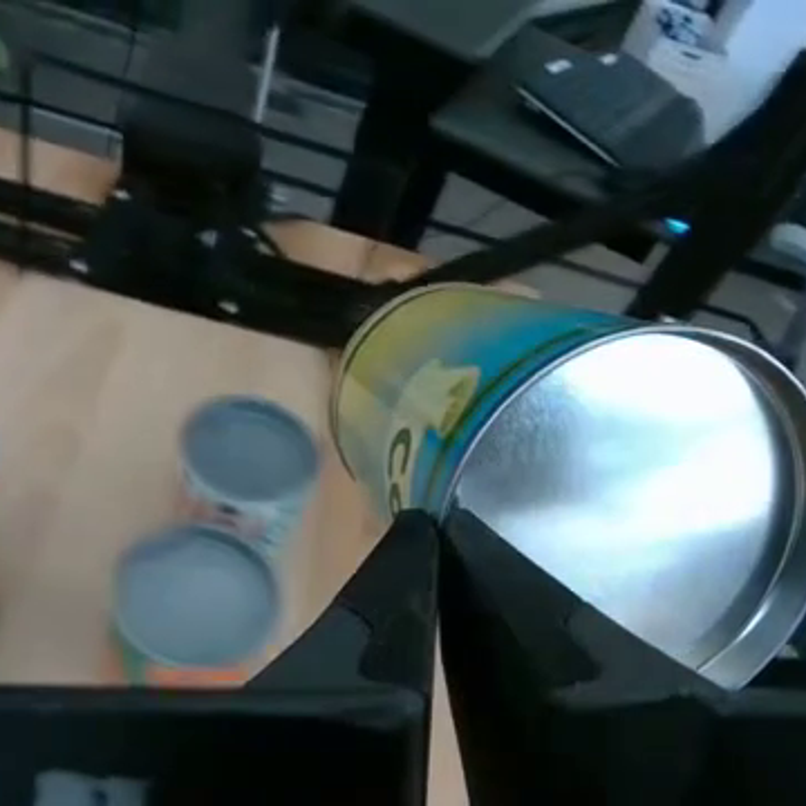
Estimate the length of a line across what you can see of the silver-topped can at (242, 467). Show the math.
True size ≈ 6.2 cm
Endpoints: (183, 440), (307, 496)
Size in pixels = √((307 - 183)² + (496 - 440)²) = 136 px
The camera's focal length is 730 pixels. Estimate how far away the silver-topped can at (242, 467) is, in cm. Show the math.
Depth = focal length · true size / size in pixels = 730 · 6.2 / 136 = 33.3 cm
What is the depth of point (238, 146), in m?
0.461
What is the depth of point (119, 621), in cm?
26.0
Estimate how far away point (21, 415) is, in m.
0.374
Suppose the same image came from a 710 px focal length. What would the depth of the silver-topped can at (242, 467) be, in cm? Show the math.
Depth = focal length · true size / size in pixels = 710 · 6.2 / 136 = 32.4 cm
